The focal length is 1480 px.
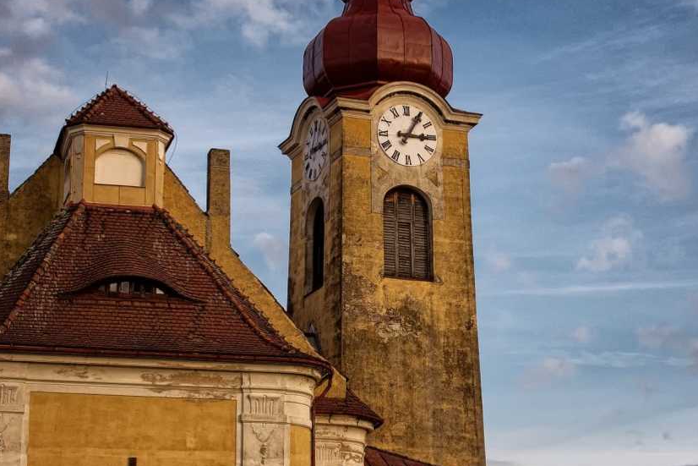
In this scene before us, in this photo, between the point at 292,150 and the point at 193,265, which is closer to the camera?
the point at 193,265

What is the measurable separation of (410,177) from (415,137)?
1.47 metres

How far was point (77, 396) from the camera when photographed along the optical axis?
25.0m

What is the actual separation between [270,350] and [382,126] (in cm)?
2246

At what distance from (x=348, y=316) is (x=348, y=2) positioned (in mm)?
12230

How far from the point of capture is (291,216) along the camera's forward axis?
166 ft

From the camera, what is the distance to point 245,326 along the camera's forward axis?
87.6ft

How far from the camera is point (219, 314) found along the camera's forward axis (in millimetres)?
26908

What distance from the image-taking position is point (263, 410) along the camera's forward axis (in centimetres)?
2560

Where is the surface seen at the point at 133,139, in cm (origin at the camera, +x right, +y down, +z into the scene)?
(-446, -193, 3074)

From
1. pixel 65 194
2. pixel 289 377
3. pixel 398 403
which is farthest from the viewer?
pixel 398 403

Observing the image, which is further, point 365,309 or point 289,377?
point 365,309

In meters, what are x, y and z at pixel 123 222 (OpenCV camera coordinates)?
(-4.47, -0.20, 29.51)

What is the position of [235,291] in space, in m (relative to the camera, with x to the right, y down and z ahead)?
(-2.14, 1.10, 27.91)

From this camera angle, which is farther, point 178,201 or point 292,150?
point 292,150

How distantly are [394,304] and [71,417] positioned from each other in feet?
69.5

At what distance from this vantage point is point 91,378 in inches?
988

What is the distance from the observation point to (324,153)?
1896 inches

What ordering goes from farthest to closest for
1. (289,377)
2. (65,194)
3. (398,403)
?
(398,403) > (65,194) > (289,377)

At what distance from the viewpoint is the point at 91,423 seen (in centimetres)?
2487

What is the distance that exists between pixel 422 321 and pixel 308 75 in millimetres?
10829

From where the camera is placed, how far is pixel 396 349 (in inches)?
1747

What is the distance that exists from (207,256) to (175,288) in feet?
7.77
